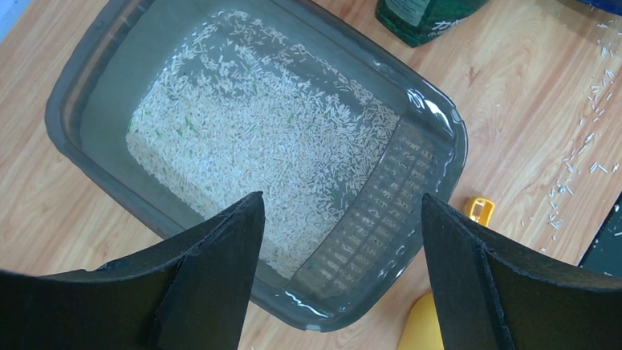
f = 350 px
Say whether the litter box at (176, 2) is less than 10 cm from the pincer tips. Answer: No
